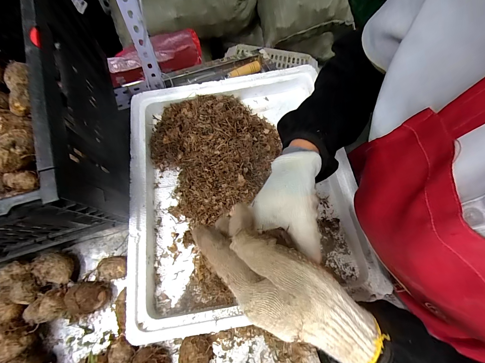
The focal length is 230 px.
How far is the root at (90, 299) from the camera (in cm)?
35.4
